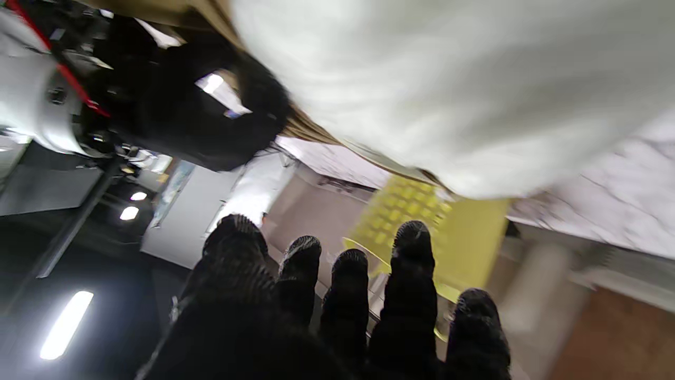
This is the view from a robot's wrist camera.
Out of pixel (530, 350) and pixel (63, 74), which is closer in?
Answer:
pixel (63, 74)
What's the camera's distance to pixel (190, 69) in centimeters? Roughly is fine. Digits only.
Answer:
20
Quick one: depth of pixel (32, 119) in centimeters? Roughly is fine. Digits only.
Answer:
21
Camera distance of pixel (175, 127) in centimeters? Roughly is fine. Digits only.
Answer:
21
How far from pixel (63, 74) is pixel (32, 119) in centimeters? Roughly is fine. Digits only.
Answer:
4
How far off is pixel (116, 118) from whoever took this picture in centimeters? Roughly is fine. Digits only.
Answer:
23
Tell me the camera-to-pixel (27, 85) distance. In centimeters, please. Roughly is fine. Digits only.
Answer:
20
